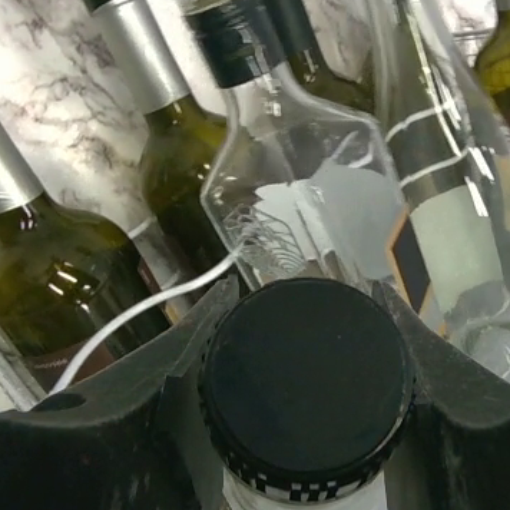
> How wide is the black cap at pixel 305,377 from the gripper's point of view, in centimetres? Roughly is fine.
3 cm
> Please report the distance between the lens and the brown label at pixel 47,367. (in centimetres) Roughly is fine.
26 cm
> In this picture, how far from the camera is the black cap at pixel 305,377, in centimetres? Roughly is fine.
9 cm
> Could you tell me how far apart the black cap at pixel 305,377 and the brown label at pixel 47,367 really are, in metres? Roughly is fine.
0.21 m
